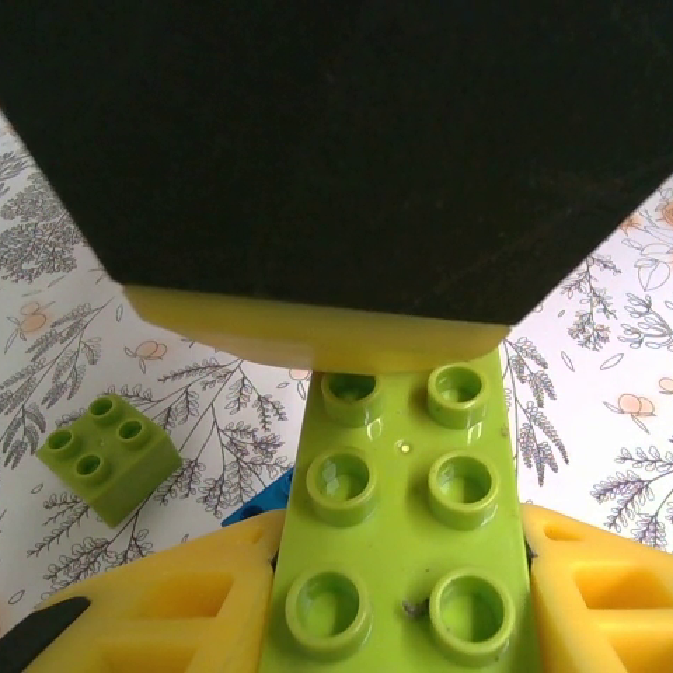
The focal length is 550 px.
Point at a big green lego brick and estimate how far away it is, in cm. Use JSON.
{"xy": [403, 575], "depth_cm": 6.6}
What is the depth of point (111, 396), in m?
0.190
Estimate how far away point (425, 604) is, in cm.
6.3
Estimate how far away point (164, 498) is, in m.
0.189
